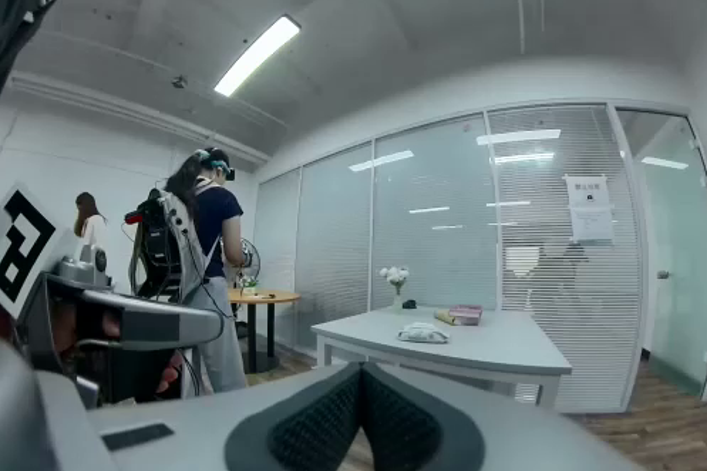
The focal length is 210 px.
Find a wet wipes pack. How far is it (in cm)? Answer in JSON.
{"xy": [423, 336], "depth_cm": 77.6}
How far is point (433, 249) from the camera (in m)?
1.702
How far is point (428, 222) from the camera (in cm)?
173.9
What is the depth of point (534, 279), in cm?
127.0
